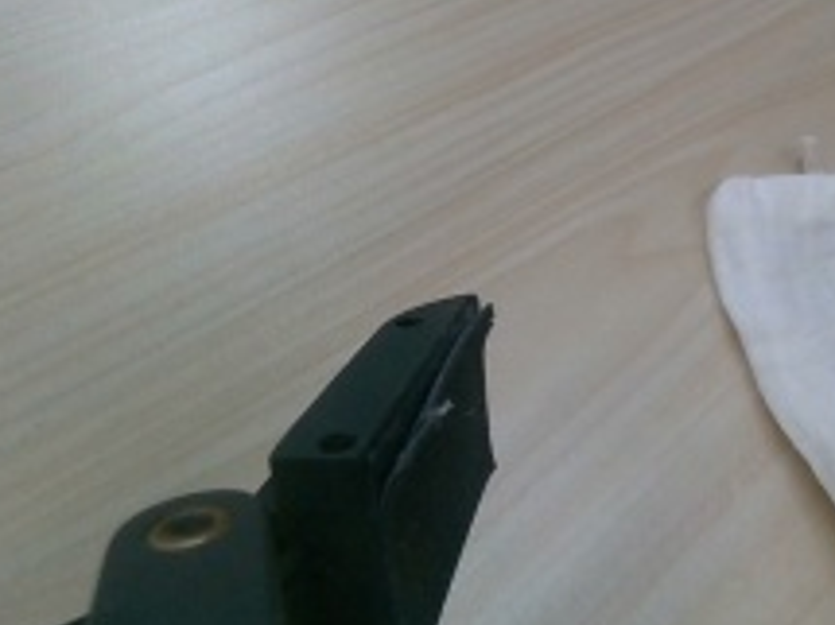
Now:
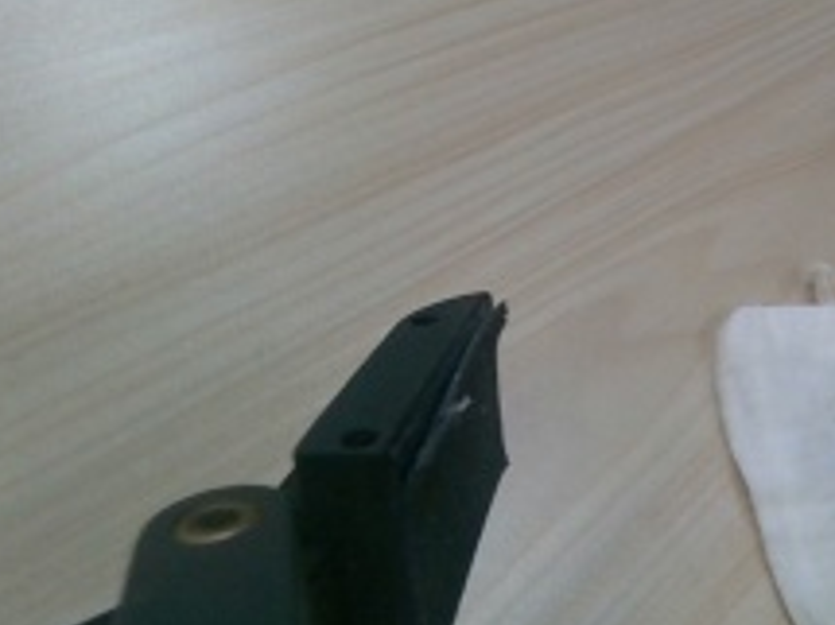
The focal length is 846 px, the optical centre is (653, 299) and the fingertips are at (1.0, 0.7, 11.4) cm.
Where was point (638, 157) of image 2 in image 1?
[652, 82]
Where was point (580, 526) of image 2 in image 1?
[591, 415]
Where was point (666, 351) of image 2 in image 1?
[679, 261]
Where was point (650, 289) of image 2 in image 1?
[659, 199]
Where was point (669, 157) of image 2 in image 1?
[681, 79]
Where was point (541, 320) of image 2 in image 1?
[554, 238]
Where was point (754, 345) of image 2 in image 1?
[744, 211]
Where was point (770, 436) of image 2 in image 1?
[758, 286]
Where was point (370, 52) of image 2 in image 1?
[394, 1]
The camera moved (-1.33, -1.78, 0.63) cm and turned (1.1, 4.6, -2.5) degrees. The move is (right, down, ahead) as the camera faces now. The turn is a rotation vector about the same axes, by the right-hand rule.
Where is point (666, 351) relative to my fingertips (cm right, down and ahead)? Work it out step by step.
Same point in image 1: (679, 261)
Lens distortion: small
Corrected for the turn = (679, 261) rotated by (-1.1, -4.6, 2.5) degrees = (612, 277)
Disparity in y = 277 - 351 = -74 px
Pixels from centre = 277 - 299 = -22 px
Depth = (focal length * move down - pixels from centre * move ahead) / disparity = (846 * (-1.78) - (-22) * 0.63) / (-74) = (-1505.88 - (-13.86)) / (-74) = -1492.02 / (-74) = 20.2 cm
Right of the camera = (x - centre x) * depth / focal length = (666 - 653) * 20.2 / 846 = 0.3 cm
Down from the camera = (y - centre y) * depth / focal length = (351 - 299) * 20.2 / 846 = 1.2 cm
From the fingertips = (right, down, depth) - fingertips = (0.3, 1.2, 20.2) - (1.0, 0.7, 11.4) = (-0.7, 0.5, 8.8) cm
Between the fingers? no
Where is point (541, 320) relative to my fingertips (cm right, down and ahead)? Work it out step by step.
Same point in image 1: (554, 238)
Lens distortion: small
Corrected for the turn = (554, 238) rotated by (-1.1, -4.6, 2.5) degrees = (487, 248)
Disparity in y = 248 - 320 = -72 px
Pixels from centre = 248 - 299 = -51 px
Depth = (focal length * move down - pixels from centre * move ahead) / disparity = (846 * (-1.78) - (-51) * 0.63) / (-72) = (-1505.88 - (-32.13)) / (-72) = -1473.75 / (-72) = 20.5 cm
Right of the camera = (x - centre x) * depth / focal length = (541 - 653) * 20.5 / 846 = -2.7 cm
Down from the camera = (y - centre y) * depth / focal length = (320 - 299) * 20.5 / 846 = 0.5 cm
From the fingertips = (right, down, depth) - fingertips = (-2.7, 0.5, 20.5) - (1.0, 0.7, 11.4) = (-3.7, -0.2, 9.1) cm
Between the fingers? no
